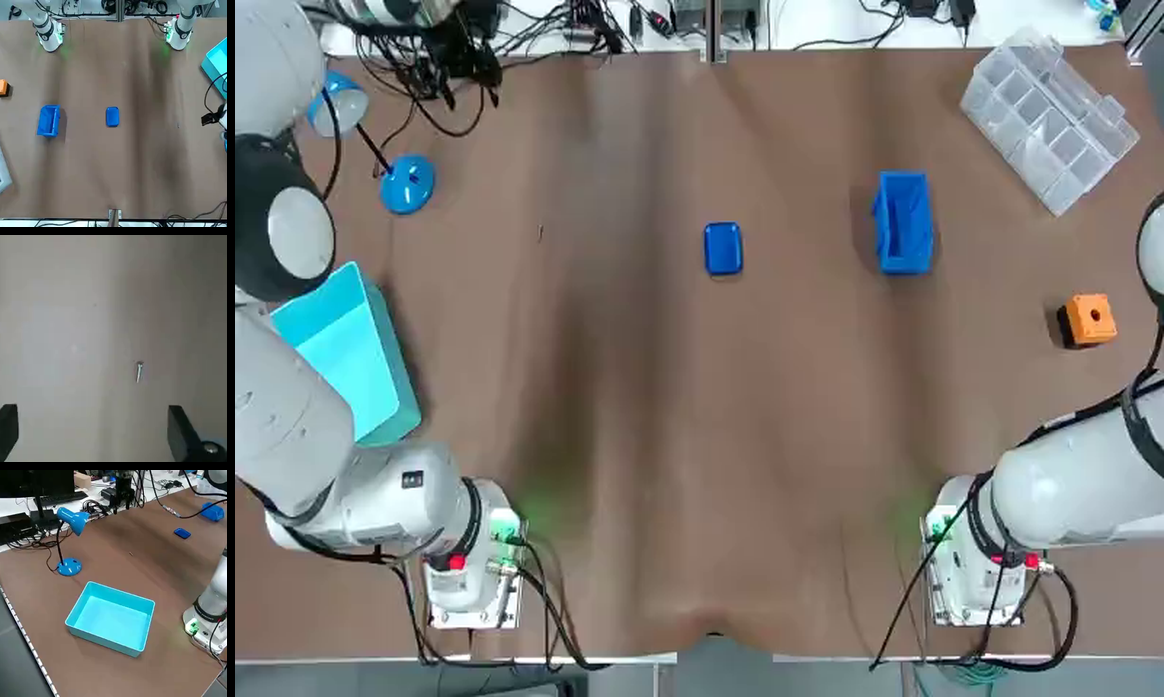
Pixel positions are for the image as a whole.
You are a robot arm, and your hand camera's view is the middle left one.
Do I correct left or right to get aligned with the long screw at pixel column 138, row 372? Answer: Right
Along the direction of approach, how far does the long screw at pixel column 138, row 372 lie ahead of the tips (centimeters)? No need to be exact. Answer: 26 centimeters
